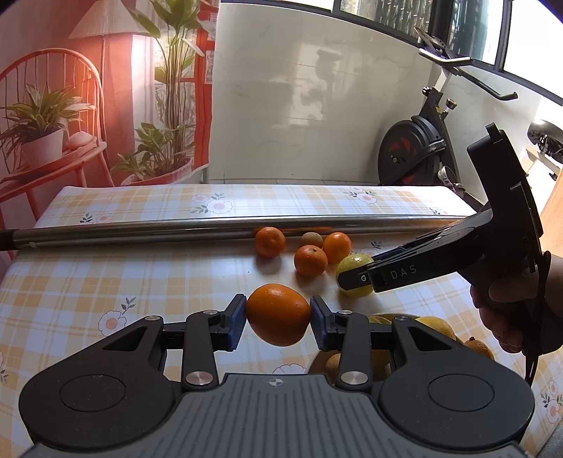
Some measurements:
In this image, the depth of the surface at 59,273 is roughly 23.5 centimeters.
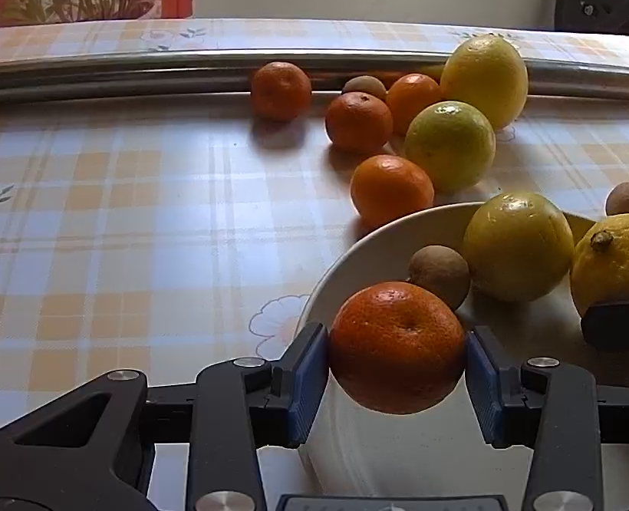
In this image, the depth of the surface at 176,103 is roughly 34.2 centimeters.
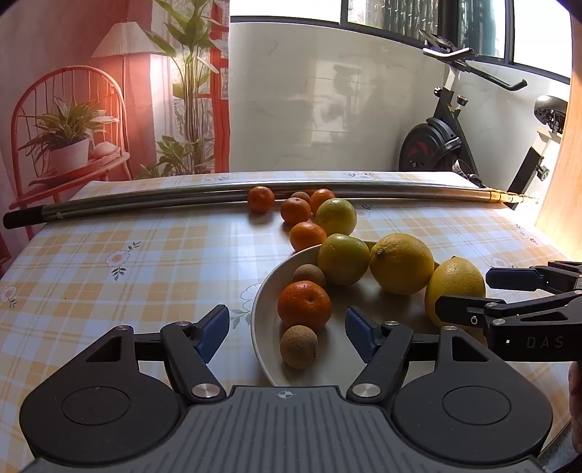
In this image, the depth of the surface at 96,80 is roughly 56.1 centimeters.
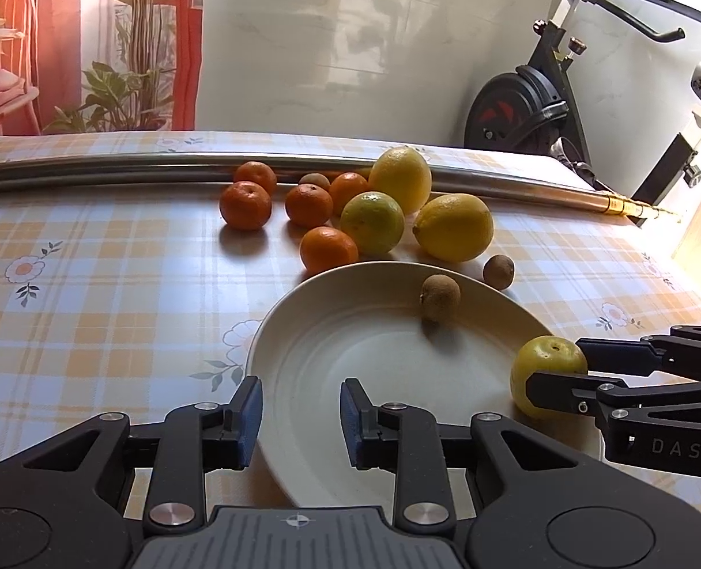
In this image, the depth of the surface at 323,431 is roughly 19.8 centimeters.
